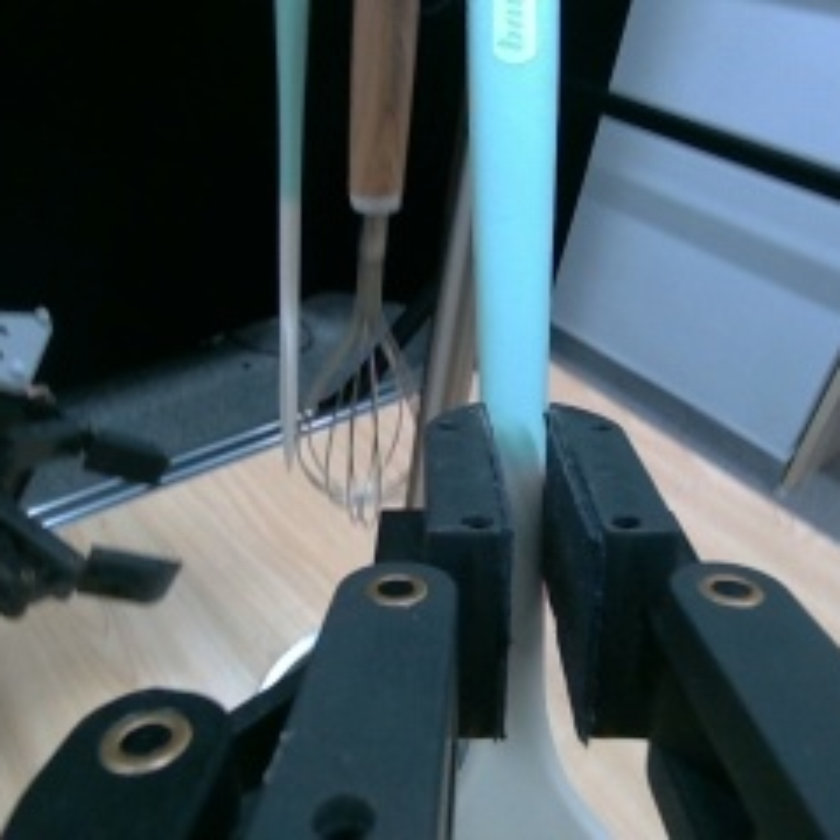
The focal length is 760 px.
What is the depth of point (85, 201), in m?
1.290
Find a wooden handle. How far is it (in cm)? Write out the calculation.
Pixel: (372, 134)
Endpoints: (353, 104), (412, 108)
Size in pixels = sqrt((412 - 353)**2 + (108 - 104)**2) = 59 px
Actual size ~ 1.8 cm
Distance from the camera = focal length * actual size / size in pixels = 760 * 1.8 / 59 = 23.2 cm
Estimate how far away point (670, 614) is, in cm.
7.0
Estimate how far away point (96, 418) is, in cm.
154.9
